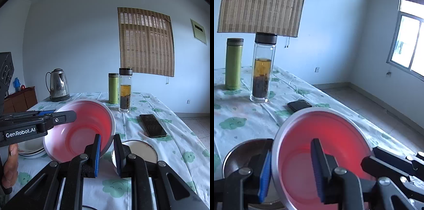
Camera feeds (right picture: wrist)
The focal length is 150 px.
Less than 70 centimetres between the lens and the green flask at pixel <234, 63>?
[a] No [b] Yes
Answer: b
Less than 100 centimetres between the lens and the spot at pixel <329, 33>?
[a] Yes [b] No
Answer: b
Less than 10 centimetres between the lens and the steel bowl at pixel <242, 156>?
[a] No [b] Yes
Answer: a
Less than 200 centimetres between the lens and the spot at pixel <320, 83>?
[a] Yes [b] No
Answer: b
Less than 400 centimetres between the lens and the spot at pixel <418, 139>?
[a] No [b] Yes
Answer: b
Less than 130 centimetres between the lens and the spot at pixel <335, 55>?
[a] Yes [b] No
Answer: b
